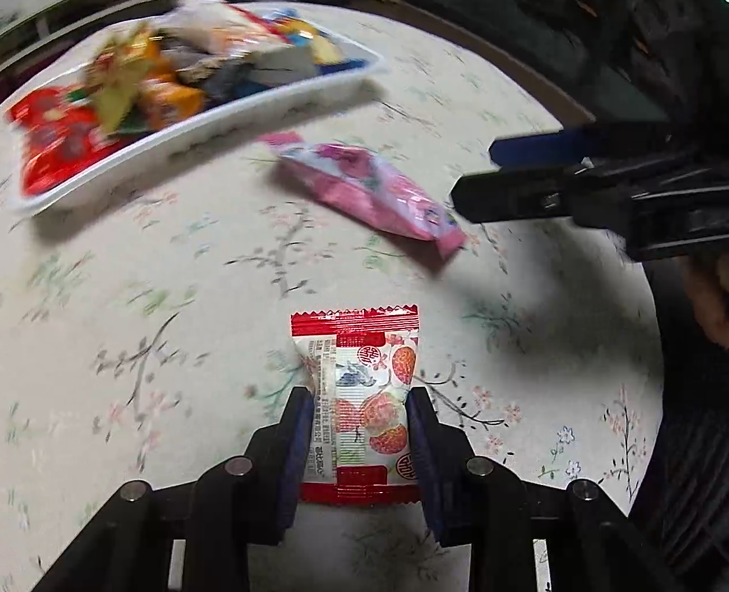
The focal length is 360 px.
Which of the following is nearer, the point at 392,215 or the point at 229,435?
the point at 229,435

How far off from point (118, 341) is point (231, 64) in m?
0.18

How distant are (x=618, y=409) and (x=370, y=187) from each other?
0.20 metres

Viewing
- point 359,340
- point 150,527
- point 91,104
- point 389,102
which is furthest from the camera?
point 389,102

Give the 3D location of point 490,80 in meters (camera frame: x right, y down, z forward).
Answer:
(0.149, -0.257, 0.349)

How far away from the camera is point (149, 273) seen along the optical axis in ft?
0.51

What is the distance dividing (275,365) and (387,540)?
0.09m

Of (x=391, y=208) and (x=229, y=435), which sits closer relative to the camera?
(x=229, y=435)

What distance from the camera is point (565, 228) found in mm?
237

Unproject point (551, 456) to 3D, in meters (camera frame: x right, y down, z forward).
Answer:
(0.096, 0.081, 0.151)

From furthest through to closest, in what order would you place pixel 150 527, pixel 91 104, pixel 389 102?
1. pixel 389 102
2. pixel 91 104
3. pixel 150 527

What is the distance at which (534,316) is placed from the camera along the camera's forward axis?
190 millimetres

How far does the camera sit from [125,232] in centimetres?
16.5

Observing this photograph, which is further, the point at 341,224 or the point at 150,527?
the point at 341,224

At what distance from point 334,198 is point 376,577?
18.6 centimetres

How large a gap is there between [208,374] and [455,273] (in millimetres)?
136

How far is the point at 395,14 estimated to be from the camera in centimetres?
179.2

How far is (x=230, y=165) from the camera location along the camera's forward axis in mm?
202

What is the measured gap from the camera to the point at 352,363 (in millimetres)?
125

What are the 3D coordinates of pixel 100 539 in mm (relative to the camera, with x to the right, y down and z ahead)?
(-54, 50, 45)

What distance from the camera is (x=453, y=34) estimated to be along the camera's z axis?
6.044ft

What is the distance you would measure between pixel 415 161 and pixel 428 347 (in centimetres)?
13.6

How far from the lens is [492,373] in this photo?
16.8cm
